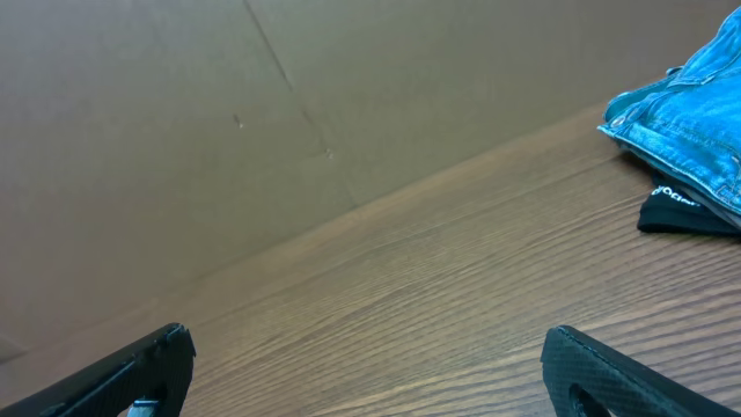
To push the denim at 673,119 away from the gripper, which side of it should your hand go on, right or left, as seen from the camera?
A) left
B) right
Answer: A)
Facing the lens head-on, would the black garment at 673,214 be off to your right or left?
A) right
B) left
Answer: B)
